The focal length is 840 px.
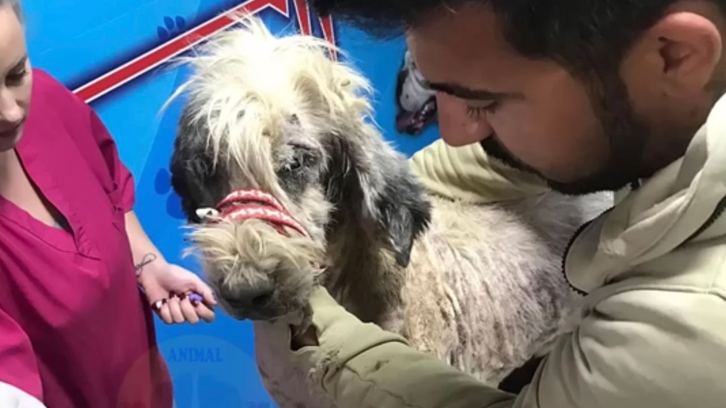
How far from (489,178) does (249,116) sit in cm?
41

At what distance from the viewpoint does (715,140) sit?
56 cm

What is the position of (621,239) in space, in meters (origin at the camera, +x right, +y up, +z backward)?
(0.19, -0.03, -0.62)

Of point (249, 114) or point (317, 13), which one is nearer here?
point (317, 13)

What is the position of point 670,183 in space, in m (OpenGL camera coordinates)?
(0.22, 0.02, -0.61)

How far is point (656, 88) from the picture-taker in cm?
61

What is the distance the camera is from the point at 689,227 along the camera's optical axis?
1.89ft

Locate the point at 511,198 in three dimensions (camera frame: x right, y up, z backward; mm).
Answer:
(229, 9, -1293)

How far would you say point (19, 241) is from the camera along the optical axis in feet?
3.08

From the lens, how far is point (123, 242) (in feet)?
3.59

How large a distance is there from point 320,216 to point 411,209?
139mm

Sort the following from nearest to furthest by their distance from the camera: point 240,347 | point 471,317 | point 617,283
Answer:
1. point 617,283
2. point 471,317
3. point 240,347

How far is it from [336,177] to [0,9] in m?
0.47

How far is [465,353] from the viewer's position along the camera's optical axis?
1.20 meters

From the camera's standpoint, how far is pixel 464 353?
120 centimetres

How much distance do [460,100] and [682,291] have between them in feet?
0.74

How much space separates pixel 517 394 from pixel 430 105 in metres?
1.05

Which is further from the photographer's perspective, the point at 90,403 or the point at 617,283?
the point at 90,403

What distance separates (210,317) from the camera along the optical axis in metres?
1.13

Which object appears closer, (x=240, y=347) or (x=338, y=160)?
(x=338, y=160)

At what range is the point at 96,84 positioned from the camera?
1.65 m

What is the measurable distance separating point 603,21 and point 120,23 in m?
1.33

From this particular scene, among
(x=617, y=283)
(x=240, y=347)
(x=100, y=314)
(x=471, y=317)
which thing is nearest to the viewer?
(x=617, y=283)
